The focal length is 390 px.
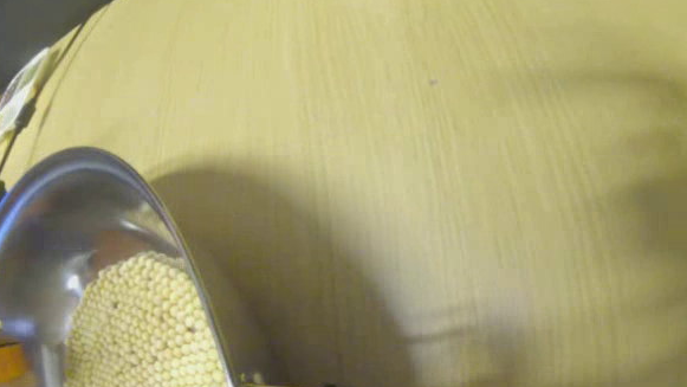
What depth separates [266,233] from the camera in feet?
0.608

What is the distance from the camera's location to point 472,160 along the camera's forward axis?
16.4 cm

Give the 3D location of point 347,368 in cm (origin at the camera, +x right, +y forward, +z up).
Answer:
(0.2, 14.8, -8.6)

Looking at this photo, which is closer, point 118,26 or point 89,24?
point 118,26

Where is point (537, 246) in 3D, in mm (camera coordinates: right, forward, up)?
(81, 141, -22)

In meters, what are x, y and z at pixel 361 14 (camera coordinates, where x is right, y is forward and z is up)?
(0.012, 0.219, 0.131)

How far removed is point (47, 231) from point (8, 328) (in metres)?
0.105

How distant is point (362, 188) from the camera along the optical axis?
0.580 ft

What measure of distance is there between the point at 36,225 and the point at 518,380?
0.289 m

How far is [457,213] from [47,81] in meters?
0.559

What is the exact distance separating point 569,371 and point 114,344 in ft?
0.826

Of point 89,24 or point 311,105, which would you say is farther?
point 89,24

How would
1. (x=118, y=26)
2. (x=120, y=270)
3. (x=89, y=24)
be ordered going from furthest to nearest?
(x=89, y=24), (x=118, y=26), (x=120, y=270)

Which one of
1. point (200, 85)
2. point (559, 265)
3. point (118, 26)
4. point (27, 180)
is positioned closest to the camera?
point (559, 265)

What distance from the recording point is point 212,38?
0.265 m

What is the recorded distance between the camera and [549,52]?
168 millimetres

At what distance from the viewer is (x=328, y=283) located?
165mm

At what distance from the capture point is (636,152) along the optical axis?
0.137m

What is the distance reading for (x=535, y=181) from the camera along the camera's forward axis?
151 mm

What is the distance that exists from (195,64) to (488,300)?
0.861ft

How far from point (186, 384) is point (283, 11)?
28.1 centimetres

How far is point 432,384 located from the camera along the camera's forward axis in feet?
0.441
